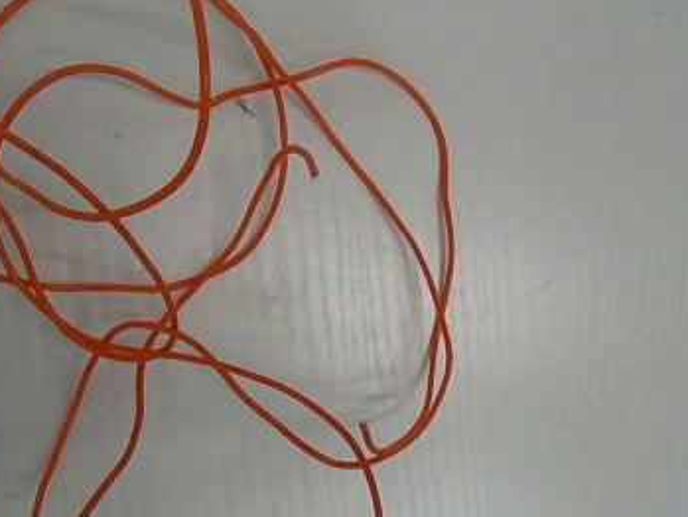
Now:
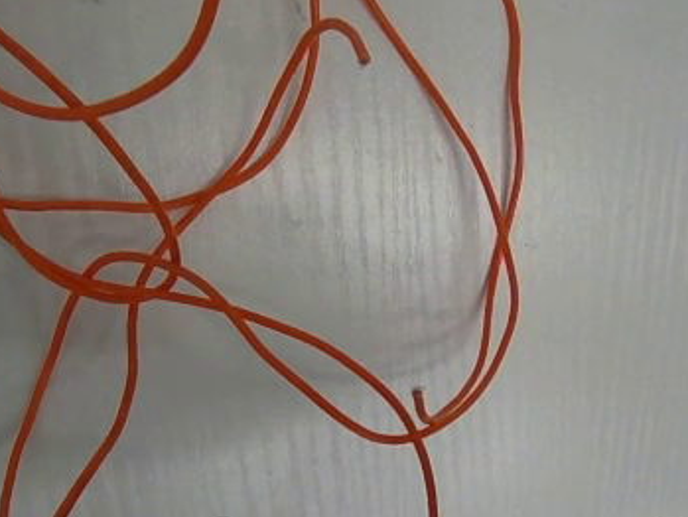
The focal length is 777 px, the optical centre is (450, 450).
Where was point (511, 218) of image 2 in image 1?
[447, 293]
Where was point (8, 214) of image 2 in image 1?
[47, 294]
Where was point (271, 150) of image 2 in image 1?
[251, 243]
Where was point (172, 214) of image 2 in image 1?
[174, 293]
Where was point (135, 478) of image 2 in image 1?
[139, 507]
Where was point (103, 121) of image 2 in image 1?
[123, 221]
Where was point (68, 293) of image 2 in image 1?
[89, 354]
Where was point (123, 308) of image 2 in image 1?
[133, 366]
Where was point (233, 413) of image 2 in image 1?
[221, 453]
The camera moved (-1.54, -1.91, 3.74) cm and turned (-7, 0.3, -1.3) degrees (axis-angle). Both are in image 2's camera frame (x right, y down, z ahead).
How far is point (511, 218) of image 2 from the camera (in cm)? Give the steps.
Same point in image 1: (447, 293)
Lens distortion: small
With the camera's turn undone = (447, 293) rotated by (7, -0.3, 1.3) degrees = (448, 191)
Parallax in x = 448 - 511 = -63 px
Pixels from centre = 448 - 450 = -2 px
Depth = (focal length · move right - pixels from centre · move ahead) / parallax = (777 · (-1.54) - (-2) · 3.74) / (-63) = (-1196.58 - (-7.48)) / (-63) = -1189.1 / (-63) = 18.9 cm
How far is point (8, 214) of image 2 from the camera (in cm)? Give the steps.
Same point in image 1: (47, 294)
Lens distortion: small
With the camera's turn undone = (47, 294) rotated by (7, -0.3, 1.3) degrees = (33, 182)
Parallax in y = 182 - 214 = -32 px
Pixels from centre = 182 - 450 = -268 px
Depth = (focal length · move down - pixels from centre · move ahead) / parallax = (777 · (-1.91) - (-268) · 3.74) / (-32) = (-1484.07 - (-1002.32)) / (-32) = -481.75 / (-32) = 15.1 cm
